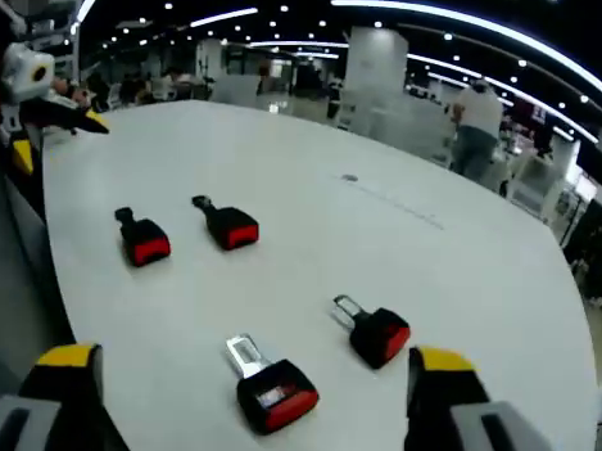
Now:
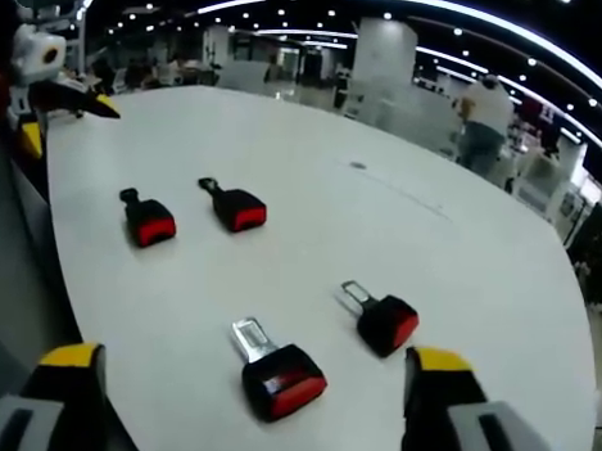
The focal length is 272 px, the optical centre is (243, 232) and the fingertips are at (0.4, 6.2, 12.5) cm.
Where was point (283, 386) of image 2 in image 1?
[276, 400]
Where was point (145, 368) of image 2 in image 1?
[143, 384]
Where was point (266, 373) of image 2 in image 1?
[260, 388]
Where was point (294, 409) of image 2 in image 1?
[288, 422]
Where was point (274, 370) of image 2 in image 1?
[267, 385]
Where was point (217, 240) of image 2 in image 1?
[211, 259]
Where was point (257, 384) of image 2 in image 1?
[251, 399]
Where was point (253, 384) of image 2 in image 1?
[248, 399]
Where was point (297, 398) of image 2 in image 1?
[290, 412]
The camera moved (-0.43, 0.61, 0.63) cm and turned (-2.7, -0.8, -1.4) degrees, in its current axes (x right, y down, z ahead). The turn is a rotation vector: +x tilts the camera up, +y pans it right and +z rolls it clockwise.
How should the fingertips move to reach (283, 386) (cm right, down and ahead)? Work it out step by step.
Same point in image 1: (276, 400)
Lens distortion: too large to triangulate
Estimated depth ≈ 15.7 cm
Right of the camera ≈ 2.6 cm
Down from the camera ≈ 10.1 cm
Offset = (right, down, depth) − fingertips = (2.6, 10.1, 15.7) − (0.4, 6.2, 12.5) = (2.2, 3.9, 3.2) cm
If I closed now, would that point be between the fingertips? no
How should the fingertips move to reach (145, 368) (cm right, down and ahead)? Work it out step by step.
Same point in image 1: (143, 384)
Lens distortion: too large to triangulate
Estimated depth ≈ 18.4 cm
Right of the camera ≈ -7.7 cm
Down from the camera ≈ 10.6 cm
Offset = (right, down, depth) − fingertips = (-7.7, 10.6, 18.4) − (0.4, 6.2, 12.5) = (-8.1, 4.4, 5.9) cm
If I closed now, would that point be between the fingertips? no
